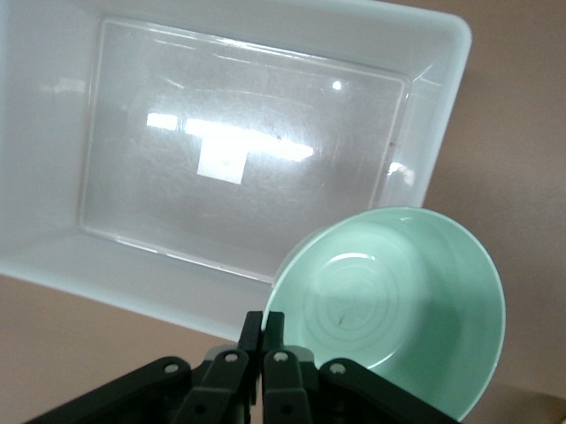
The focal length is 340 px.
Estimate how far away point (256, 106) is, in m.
0.317
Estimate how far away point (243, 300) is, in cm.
30.9
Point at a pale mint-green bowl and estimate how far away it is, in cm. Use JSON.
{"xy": [392, 291], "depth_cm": 19.4}
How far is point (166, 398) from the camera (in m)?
0.105
